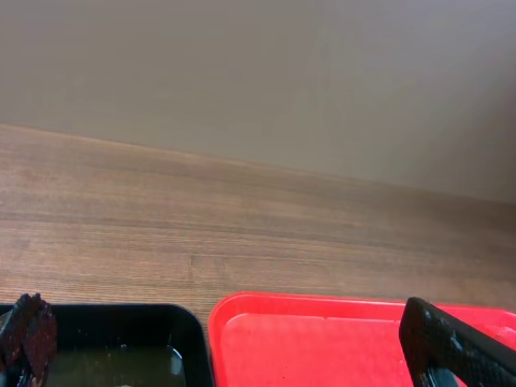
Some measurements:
You point straight at the smaller black glossy tray at column 195, row 333 after moving 0.9in to the left and 5.3in down.
The smaller black glossy tray at column 195, row 333 appears at a camera distance of 10.2in.
